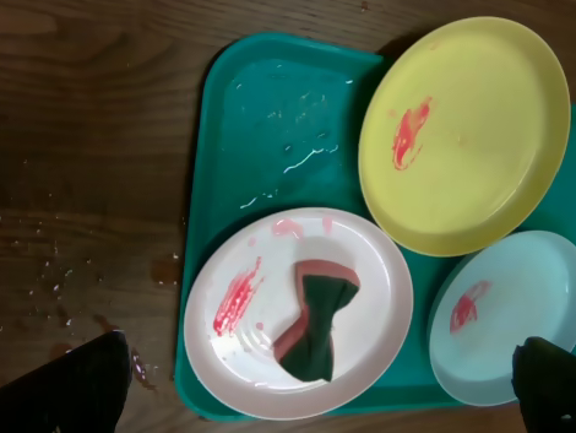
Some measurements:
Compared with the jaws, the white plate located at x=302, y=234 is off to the left.
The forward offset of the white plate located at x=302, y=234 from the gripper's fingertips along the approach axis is 0.21 m.
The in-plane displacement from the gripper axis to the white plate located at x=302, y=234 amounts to 0.02 m to the left and 0.08 m down.
